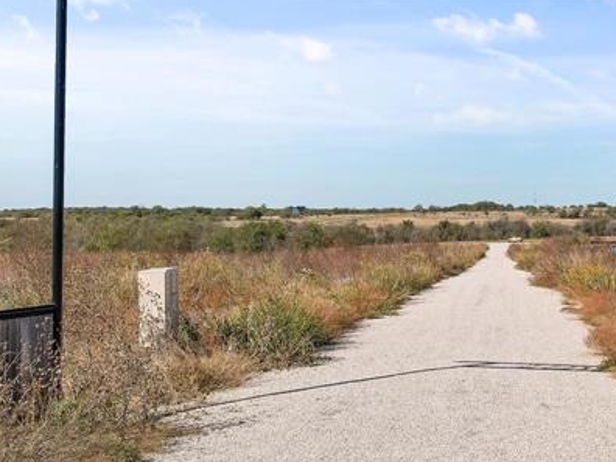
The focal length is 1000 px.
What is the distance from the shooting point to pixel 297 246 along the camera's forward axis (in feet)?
167

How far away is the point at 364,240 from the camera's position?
2847 inches

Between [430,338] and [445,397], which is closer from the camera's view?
[445,397]

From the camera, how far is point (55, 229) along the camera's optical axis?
12.8m

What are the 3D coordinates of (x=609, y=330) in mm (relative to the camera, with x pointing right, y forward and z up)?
(5589, 18095, -1856)

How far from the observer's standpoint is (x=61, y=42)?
12.8 metres

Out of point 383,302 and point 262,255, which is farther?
point 262,255

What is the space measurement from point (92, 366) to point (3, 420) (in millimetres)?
1968

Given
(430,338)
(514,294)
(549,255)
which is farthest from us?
(549,255)

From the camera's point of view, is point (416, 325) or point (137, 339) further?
point (416, 325)

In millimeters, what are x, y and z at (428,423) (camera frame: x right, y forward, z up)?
(1331, 10910, -2108)

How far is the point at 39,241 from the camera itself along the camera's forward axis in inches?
896

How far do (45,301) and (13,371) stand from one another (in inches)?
210

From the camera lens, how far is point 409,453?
30.8 ft

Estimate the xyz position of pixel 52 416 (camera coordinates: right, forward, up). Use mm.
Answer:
(-2371, 9802, -1734)

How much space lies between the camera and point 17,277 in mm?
18282

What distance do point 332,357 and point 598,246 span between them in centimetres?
4230

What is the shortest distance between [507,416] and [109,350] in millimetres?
4747

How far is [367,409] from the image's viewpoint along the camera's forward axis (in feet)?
38.9

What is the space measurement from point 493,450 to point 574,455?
2.54ft

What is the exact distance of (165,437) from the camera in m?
10.4

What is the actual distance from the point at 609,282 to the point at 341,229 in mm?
48008

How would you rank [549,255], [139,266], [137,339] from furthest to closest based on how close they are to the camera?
[549,255] > [139,266] > [137,339]
